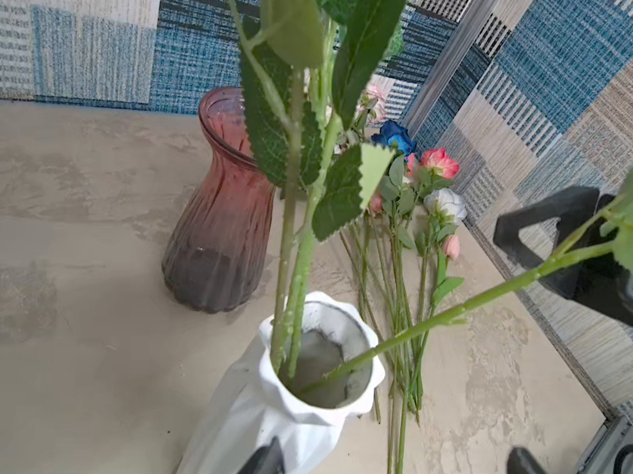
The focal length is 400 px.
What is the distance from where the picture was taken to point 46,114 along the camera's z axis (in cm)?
57.6

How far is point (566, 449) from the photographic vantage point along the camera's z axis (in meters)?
0.536

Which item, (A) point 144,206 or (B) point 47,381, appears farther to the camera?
(A) point 144,206

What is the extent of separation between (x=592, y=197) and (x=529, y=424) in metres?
0.465

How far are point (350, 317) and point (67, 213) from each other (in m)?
0.392

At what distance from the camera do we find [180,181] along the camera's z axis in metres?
0.589

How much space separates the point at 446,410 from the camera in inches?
19.95

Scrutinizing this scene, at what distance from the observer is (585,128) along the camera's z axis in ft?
2.091

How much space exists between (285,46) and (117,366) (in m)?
0.380

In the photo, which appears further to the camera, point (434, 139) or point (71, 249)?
point (434, 139)

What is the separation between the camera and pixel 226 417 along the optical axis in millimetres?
235

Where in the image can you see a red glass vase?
(221, 225)

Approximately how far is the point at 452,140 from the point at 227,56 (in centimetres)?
50.0

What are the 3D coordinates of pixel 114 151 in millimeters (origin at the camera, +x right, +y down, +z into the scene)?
(-250, -102, 579)

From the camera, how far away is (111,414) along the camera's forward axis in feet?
1.278

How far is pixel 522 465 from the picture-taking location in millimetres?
80

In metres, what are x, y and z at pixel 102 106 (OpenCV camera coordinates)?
(-0.295, -0.174, 0.649)

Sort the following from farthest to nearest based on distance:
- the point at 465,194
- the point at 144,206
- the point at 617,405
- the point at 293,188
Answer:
the point at 465,194
the point at 617,405
the point at 144,206
the point at 293,188
